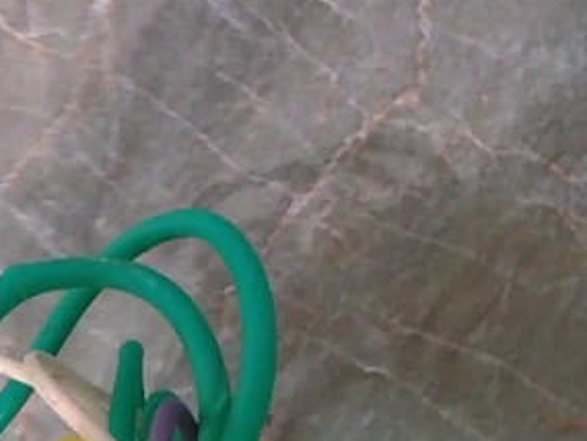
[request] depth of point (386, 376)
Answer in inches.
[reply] I'd say 4.2 in.
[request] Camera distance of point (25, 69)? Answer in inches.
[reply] About 4.6 in.
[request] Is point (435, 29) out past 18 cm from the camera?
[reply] No.
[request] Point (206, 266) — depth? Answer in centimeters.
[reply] Looks like 11.4 cm.
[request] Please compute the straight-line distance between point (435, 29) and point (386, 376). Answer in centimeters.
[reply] I'd say 4.4 cm.
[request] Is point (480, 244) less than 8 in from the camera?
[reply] Yes.
